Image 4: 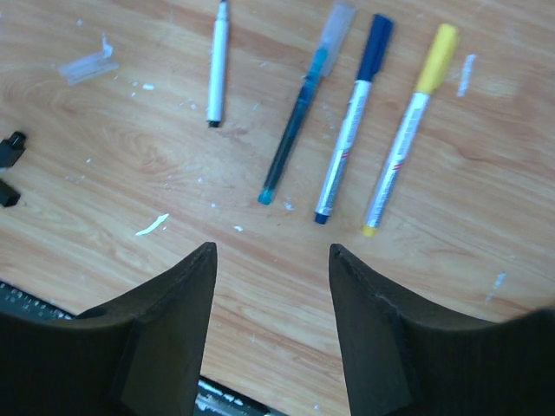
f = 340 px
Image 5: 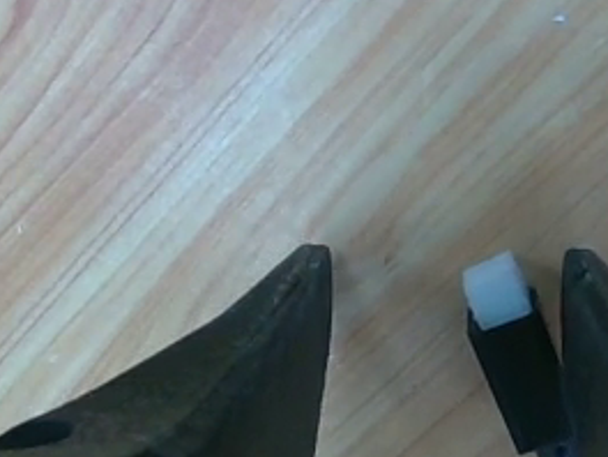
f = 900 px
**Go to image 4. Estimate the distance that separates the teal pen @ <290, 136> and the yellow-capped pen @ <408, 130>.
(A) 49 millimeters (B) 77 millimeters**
B

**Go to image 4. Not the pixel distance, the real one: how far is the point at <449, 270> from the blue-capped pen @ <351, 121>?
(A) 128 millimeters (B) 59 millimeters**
A

